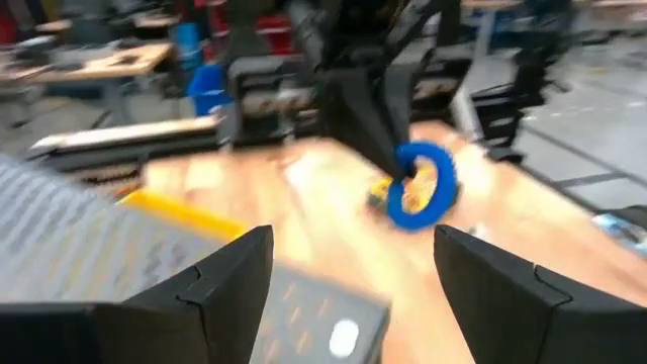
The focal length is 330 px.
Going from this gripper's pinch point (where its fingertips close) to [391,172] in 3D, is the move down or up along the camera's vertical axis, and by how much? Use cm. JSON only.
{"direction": "up", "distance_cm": 2.7}

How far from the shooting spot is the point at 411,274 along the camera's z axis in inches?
12.55

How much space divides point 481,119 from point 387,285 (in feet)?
1.720

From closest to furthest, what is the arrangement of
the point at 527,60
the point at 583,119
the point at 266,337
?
the point at 266,337 → the point at 527,60 → the point at 583,119

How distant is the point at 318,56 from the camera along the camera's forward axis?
0.764 ft

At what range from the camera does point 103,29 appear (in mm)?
1961

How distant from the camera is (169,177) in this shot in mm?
494

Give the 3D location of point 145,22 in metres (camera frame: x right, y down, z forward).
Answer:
(-1.640, -1.470, 2.937)

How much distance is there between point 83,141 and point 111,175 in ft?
0.536

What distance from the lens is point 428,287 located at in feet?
1.000

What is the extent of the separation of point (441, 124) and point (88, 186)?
23.72 inches

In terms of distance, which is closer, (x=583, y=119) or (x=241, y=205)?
(x=241, y=205)

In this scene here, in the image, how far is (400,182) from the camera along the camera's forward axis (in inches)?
7.88

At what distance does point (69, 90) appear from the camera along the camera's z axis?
1.897 m

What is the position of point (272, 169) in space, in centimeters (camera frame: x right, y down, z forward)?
(-8.3, -2.4, 50.7)

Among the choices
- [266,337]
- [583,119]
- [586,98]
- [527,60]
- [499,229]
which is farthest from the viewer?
[586,98]

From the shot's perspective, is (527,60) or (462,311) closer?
(462,311)

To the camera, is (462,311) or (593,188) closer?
(462,311)

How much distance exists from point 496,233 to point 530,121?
9.899 ft

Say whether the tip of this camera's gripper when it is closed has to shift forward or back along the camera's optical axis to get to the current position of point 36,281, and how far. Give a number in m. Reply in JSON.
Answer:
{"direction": "forward", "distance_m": 0.031}

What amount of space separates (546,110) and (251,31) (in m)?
3.393

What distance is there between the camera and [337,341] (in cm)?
11.3

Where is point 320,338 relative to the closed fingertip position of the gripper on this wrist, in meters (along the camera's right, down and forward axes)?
(-0.012, 0.035, 0.005)

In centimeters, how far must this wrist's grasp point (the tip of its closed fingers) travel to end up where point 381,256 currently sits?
24.3

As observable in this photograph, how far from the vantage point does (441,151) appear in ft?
0.561

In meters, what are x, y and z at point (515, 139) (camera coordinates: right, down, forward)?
(0.429, -0.105, 0.738)

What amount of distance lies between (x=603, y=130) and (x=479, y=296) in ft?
11.190
